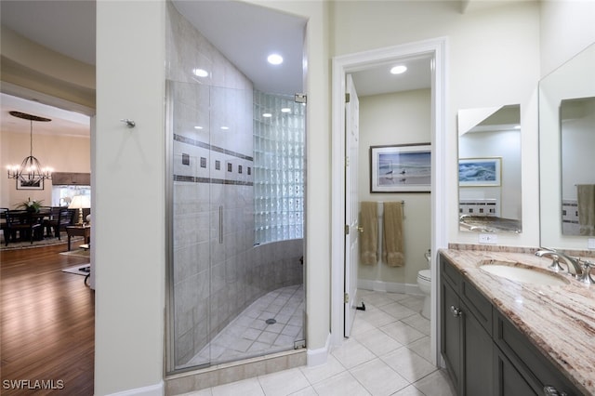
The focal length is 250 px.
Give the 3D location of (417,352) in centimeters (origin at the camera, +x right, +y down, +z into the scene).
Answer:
(96, 124, 197)

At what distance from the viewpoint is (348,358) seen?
1908 millimetres

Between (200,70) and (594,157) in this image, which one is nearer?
(594,157)

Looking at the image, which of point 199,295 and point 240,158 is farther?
point 240,158

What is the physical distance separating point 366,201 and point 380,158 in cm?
59

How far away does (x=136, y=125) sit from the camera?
146cm

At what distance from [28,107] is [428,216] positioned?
274 inches

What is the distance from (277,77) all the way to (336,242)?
203cm

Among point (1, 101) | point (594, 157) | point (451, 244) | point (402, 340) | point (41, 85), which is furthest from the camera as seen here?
point (1, 101)

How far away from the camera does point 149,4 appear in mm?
1464

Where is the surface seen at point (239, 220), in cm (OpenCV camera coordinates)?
(-59, 23, 249)

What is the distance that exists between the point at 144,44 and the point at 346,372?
252 centimetres

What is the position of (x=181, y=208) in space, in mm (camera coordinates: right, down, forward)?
(-820, 76, 1741)

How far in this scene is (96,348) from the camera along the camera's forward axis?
1.41 m

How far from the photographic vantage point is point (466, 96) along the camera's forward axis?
1.76 m

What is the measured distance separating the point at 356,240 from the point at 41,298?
3821 millimetres

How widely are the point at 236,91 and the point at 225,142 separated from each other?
51cm

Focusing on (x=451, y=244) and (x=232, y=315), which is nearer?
(x=451, y=244)

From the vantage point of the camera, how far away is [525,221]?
5.49ft

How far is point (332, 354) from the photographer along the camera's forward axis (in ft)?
6.40

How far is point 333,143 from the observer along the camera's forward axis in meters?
1.97

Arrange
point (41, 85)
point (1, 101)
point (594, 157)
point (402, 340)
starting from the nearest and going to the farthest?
point (594, 157) < point (402, 340) < point (41, 85) < point (1, 101)

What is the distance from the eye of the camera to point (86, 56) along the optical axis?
2.76 metres
